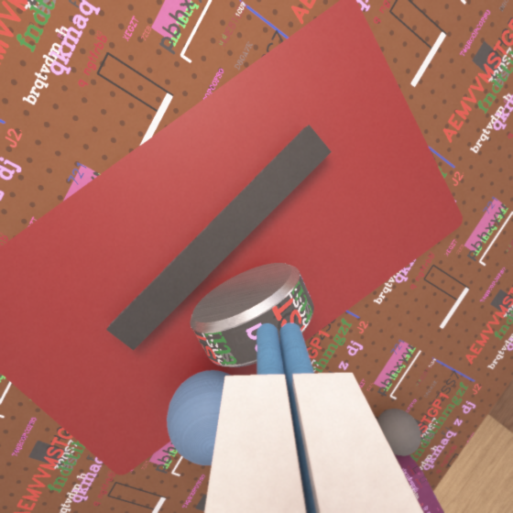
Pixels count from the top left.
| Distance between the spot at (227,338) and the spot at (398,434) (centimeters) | 21 |
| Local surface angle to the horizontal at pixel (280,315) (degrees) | 21 |
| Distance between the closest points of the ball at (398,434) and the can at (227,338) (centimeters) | 16 |
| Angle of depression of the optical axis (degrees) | 75 |
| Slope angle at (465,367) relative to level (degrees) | 0 |
